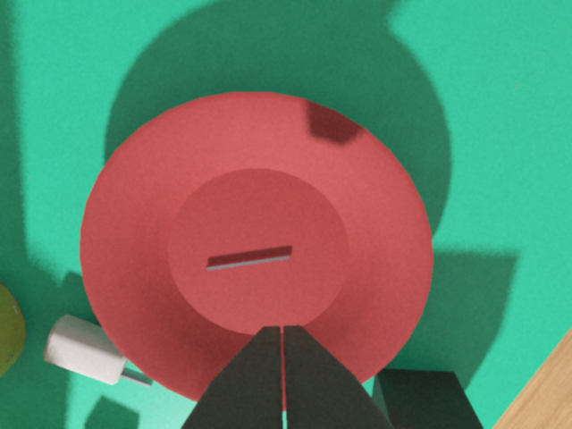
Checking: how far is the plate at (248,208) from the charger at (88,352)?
Best guess: 0.109 m.
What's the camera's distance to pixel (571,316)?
Estimated at 0.224 m.
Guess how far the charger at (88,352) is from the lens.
0.216 m from the camera.
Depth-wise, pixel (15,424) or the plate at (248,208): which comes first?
The plate at (248,208).
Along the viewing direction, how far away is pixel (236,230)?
Somewhere near 0.207 m.
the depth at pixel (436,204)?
I'd say 0.205 m.
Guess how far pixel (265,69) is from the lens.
About 0.186 m from the camera.
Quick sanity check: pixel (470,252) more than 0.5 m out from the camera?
Nope
